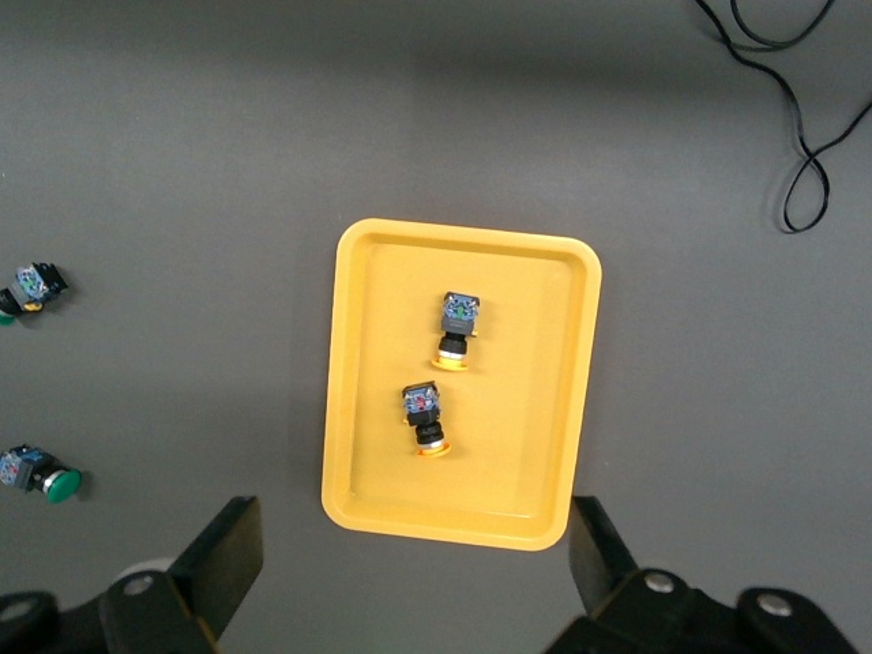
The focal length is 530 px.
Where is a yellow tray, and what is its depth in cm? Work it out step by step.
Position in the image: (497, 491)
Opposite edges: (441, 538), (473, 229)
Span in pixels = √((473 − 441)² + (538 − 229)²) = 311 px
True span ≈ 33.1 cm
Distance = focal length × true span / span in pixels = 530 × 33.1 / 311 = 56.4 cm
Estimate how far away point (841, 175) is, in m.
0.52
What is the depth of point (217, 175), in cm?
56.2
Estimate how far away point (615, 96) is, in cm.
52.4
